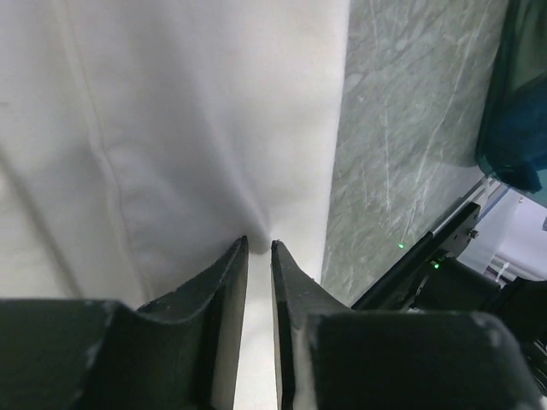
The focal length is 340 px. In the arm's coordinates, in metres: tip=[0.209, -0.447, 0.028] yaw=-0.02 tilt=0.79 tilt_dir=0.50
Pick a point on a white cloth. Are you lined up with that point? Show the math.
White cloth: pixel (167, 125)
Where the gripper would land if lowered straight down: (247, 238)
Offset right in the image ≈ -0.029 m
Offset up in the image ≈ 0.058 m
Image right, in the arm's axes = (cos(yaw), sin(yaw)) = (cos(-0.02), sin(-0.02)) = (1.000, -0.020)
Image up, in the arm's axes = (-sin(yaw), cos(yaw)) = (0.020, 1.000)
Move = offset right × image right + offset up × image up = -0.029 × (1.000, -0.020) + 0.058 × (0.020, 1.000) = (-0.028, 0.059) m
Goal = tip + move = (0.209, -0.447) + (-0.028, 0.059) = (0.181, -0.388) m
Length of the move = √((-0.028)² + 0.059²) = 0.065 m
Lined up (within 0.02 m)? 0.065 ≥ 0.02, so no
